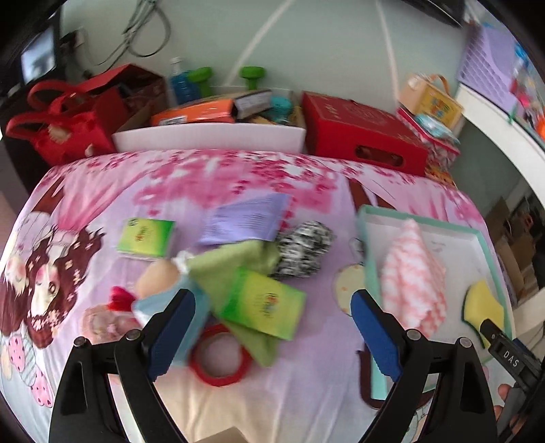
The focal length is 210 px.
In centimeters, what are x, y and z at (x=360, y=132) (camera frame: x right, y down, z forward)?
(19.8, -22.6, 39.5)

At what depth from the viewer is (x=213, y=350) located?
0.16 m

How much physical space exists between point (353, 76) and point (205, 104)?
1.566 feet

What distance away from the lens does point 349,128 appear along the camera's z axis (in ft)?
1.28

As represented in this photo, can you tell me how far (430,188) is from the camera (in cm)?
35.1

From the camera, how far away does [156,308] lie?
116mm

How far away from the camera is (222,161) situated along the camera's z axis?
0.32m

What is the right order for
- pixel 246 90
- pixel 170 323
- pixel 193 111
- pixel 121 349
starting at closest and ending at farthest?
1. pixel 121 349
2. pixel 170 323
3. pixel 193 111
4. pixel 246 90

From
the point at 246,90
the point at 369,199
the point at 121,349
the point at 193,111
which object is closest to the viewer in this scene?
the point at 121,349

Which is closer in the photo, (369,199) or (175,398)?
(175,398)

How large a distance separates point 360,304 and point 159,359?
0.10 meters

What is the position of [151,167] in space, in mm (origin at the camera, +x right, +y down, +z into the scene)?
(-202, -113, 299)

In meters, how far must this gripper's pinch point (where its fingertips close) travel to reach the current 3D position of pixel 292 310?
0.05

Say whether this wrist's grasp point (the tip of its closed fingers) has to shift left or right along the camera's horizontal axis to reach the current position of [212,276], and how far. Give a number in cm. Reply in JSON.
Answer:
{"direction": "left", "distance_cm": 5.2}

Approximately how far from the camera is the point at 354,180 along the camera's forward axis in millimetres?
327

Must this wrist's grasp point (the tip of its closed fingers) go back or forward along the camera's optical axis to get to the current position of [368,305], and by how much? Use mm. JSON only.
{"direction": "back", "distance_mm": 42}

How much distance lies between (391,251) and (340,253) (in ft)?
0.21

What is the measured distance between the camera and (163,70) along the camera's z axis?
1.419 feet

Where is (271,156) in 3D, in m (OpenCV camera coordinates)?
(0.000, -0.134, 0.342)

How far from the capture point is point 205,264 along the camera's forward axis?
17.3 cm

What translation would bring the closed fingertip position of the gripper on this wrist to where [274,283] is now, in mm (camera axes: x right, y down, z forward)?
(3, 7, 45)

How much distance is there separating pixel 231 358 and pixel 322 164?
320 mm

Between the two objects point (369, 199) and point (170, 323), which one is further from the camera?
point (369, 199)

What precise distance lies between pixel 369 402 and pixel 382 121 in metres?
0.61

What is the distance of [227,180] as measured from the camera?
0.967 ft

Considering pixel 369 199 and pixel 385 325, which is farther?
pixel 369 199

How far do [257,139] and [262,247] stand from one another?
0.25 m
